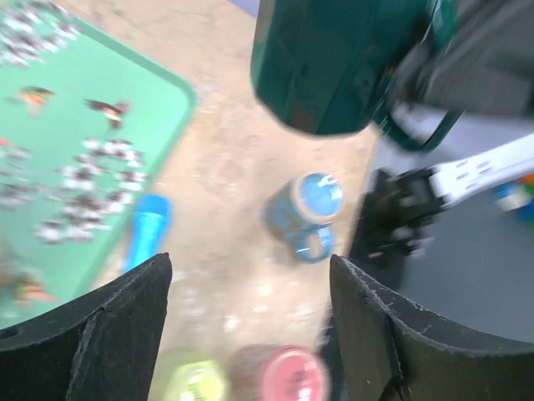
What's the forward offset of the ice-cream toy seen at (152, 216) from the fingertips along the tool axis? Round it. about 22 cm
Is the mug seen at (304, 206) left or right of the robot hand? right
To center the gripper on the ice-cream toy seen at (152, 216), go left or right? left
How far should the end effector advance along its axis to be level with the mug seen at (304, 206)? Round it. about 24 cm
